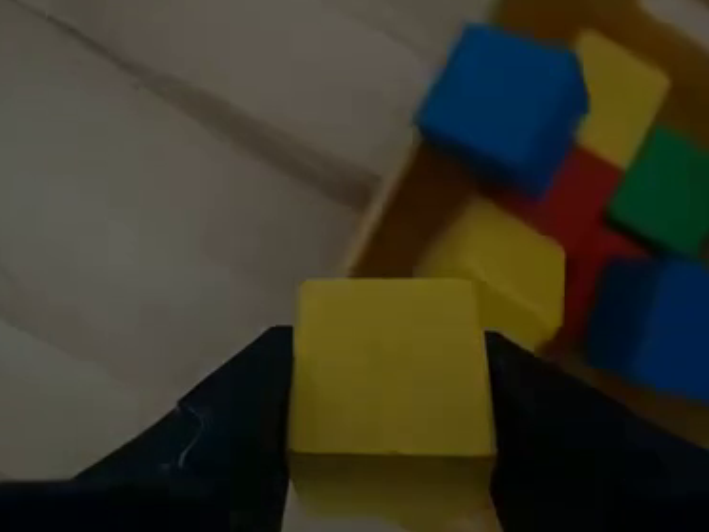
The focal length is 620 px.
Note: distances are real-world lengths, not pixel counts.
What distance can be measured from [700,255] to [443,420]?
0.434 feet

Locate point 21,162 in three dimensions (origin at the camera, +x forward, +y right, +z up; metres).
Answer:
(0.192, -0.107, 0.033)

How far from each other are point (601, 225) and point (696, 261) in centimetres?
3.3

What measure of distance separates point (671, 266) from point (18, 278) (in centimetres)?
18.9

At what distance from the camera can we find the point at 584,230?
0.17 meters

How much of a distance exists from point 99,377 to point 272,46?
121 millimetres

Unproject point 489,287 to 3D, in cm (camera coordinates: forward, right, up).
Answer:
(15.3, 3.3, -0.5)

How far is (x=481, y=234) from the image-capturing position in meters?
0.16

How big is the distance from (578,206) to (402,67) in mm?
74

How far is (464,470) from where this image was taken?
87 millimetres

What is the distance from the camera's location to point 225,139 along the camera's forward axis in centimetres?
19.8

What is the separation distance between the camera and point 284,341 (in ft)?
0.33

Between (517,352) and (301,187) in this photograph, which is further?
(301,187)

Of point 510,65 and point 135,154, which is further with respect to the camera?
point 135,154

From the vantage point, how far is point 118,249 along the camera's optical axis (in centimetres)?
19.6

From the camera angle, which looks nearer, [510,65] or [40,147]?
[510,65]

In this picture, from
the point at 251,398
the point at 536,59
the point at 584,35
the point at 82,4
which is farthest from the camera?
the point at 82,4

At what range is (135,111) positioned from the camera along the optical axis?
195 mm

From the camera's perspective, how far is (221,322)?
0.20 meters

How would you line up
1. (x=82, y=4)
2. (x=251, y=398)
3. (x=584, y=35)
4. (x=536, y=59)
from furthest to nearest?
(x=82, y=4) > (x=584, y=35) > (x=536, y=59) > (x=251, y=398)

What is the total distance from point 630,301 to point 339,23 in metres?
0.12

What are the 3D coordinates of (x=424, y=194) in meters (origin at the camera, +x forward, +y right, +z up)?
(0.172, 0.019, 0.020)

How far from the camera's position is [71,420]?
19.6cm
